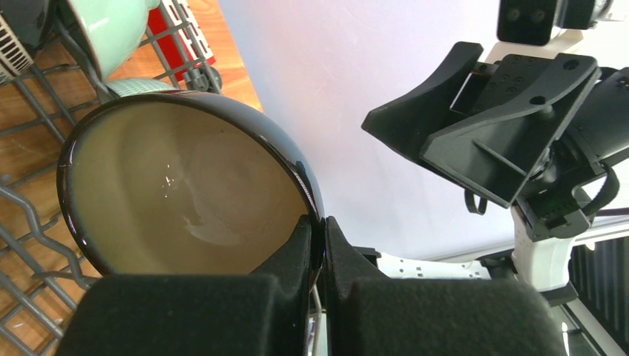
distance pixel (x=462, y=78) and pixel (x=15, y=129)
Options: 90.9 cm | 30.4 cm | 43.8 cm | 63.1 cm
30.4 cm
Depth of pixel (x=544, y=58) from the viewer?
Options: 9.8 cm | 2.1 cm | 4.5 cm | 21.1 cm
21.1 cm
What's the camera depth reading for pixel (x=58, y=52)?
Options: 48.8 cm | 24.4 cm | 97.8 cm
24.4 cm
